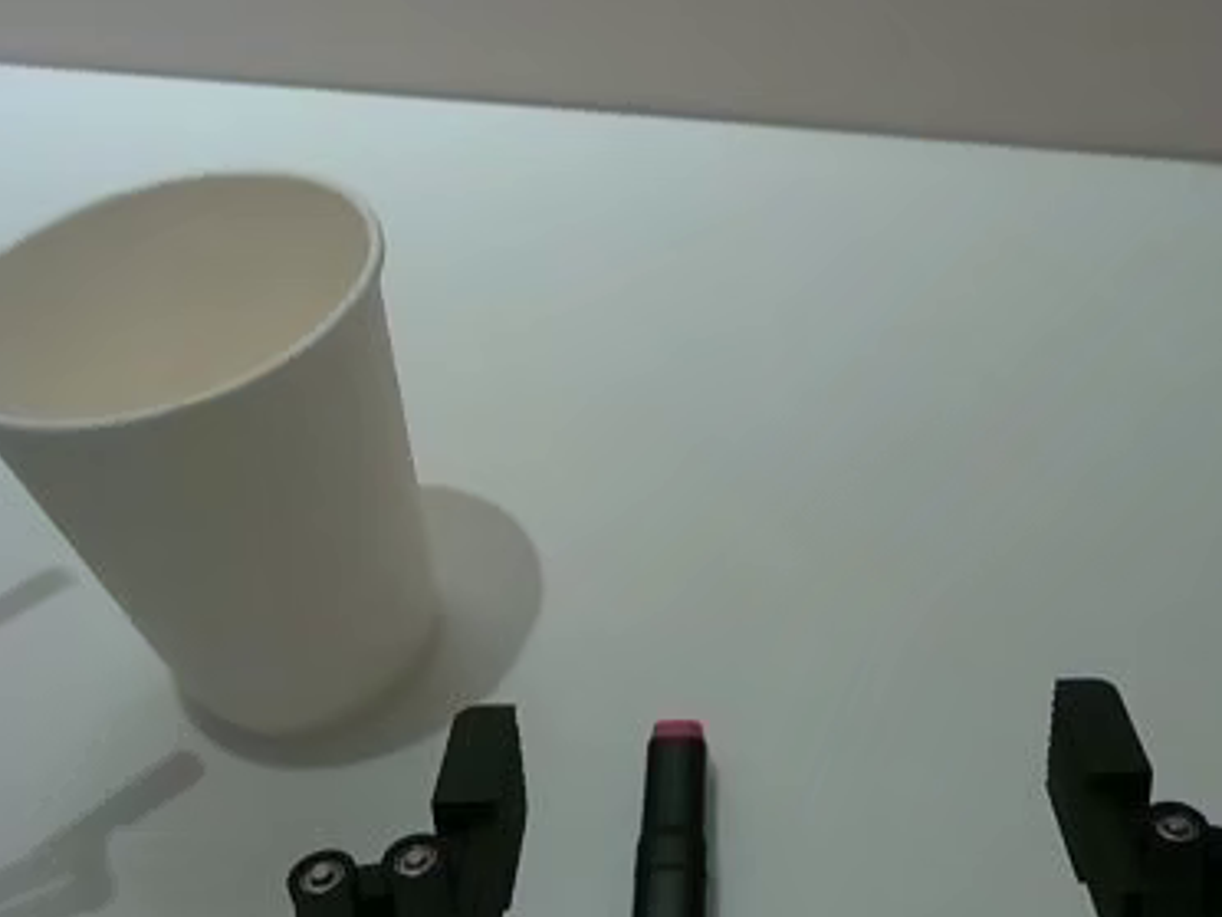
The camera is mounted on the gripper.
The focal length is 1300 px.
The true width of the holder at (241,455) is 3.2 inches.
As the crow flies, the holder at (241,455) to the pen at (668,882) is 4.7 inches.
The longest side of the holder at (241,455) is approximately 5.1 inches.
